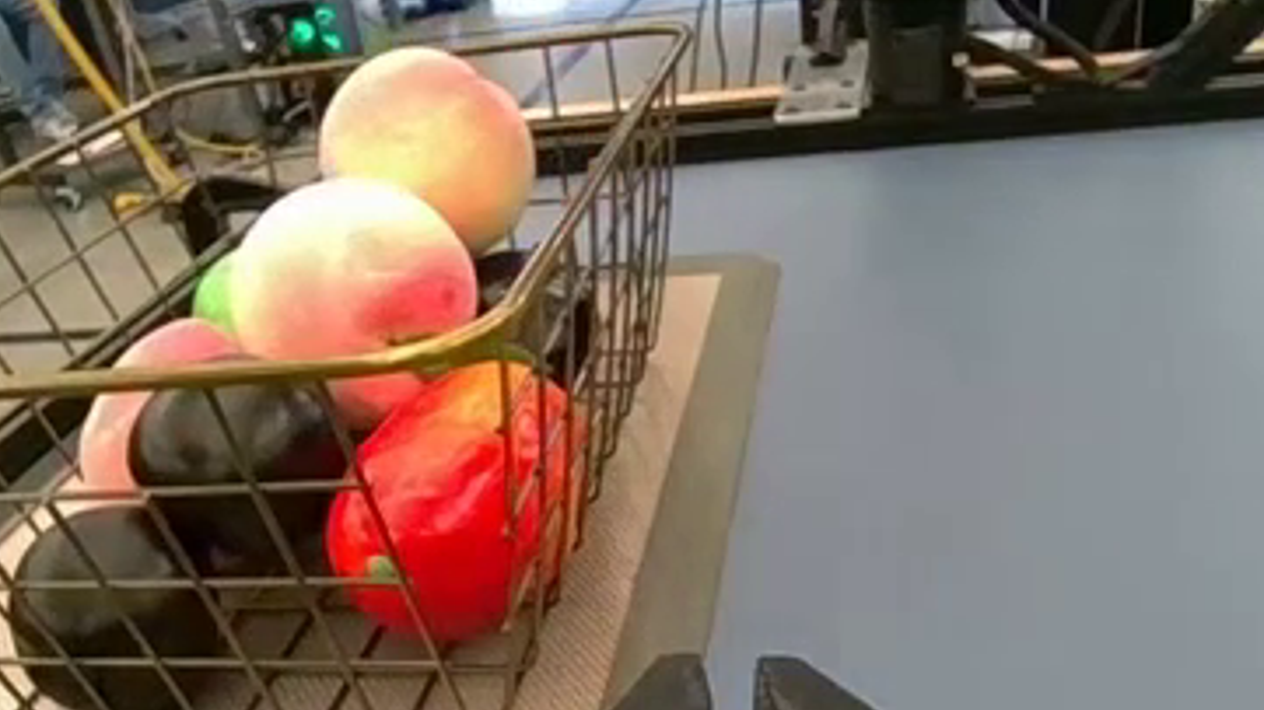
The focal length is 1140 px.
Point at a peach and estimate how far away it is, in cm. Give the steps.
Pixel: (425, 131)
Endpoints: (341, 89), (530, 188)
Span in pixels = sqrt((530 - 341)^2 + (188 - 89)^2) = 213 px
Actual span: about 7.4 cm
Distance = focal length * actual span / span in pixels = 1140 * 7.4 / 213 = 39.6 cm
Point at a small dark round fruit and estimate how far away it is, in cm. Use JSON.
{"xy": [68, 620], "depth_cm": 30.6}
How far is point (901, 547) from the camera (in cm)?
35.4
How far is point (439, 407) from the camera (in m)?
0.326
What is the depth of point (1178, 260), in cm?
50.0
